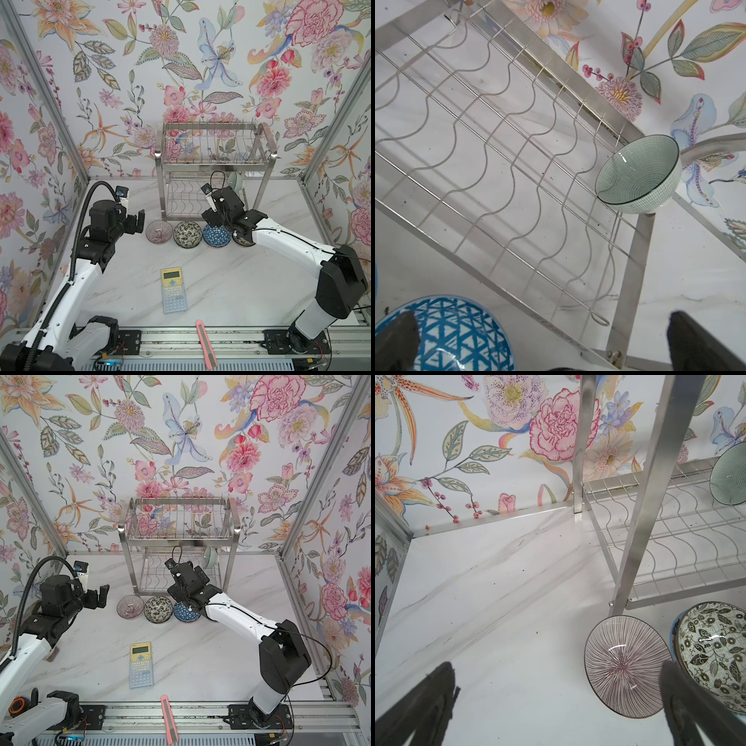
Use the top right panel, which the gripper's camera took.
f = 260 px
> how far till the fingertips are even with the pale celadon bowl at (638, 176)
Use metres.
That'd be 0.248 m.
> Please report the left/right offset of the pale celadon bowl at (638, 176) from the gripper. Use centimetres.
Should be 13.6 cm to the right.
